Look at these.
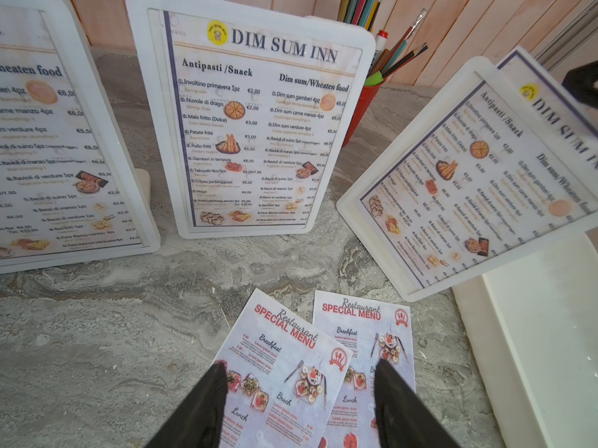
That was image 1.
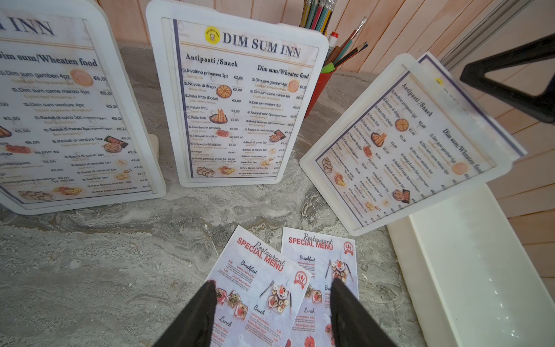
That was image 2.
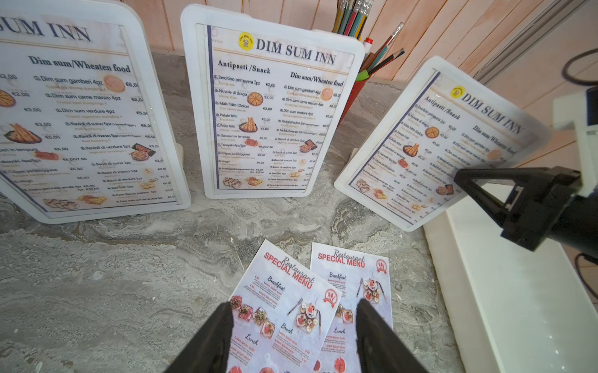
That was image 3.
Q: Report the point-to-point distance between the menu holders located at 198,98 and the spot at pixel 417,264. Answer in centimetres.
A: Just about 40.5 cm.
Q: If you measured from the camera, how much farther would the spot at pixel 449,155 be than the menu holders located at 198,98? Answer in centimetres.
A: Around 6.1 cm deeper.
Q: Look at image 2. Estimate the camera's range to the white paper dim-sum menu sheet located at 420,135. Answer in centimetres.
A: The white paper dim-sum menu sheet located at 420,135 sits about 23.3 cm away.
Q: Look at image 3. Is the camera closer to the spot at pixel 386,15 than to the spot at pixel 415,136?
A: No.
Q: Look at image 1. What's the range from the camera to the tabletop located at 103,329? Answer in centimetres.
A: Its depth is about 25.1 cm.
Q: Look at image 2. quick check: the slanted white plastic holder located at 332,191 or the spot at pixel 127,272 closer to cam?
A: The spot at pixel 127,272 is closest.
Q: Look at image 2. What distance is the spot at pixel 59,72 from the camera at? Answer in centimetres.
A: The depth is 15.3 cm.
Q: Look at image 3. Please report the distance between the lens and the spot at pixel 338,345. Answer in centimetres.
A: About 28.7 cm from the camera.
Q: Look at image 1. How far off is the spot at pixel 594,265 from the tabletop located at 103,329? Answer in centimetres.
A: Just about 65.8 cm.
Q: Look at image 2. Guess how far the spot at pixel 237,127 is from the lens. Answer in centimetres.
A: That's 24.8 cm.
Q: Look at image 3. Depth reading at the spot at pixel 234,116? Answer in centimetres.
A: Around 22.7 cm.
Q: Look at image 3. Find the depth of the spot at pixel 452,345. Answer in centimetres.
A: The camera is 32.7 cm from the spot at pixel 452,345.
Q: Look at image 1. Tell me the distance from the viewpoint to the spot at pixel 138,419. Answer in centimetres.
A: That's 23.1 cm.
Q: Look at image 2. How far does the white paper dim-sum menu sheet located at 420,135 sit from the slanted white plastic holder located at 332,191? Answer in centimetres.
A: Roughly 15.2 cm in a straight line.
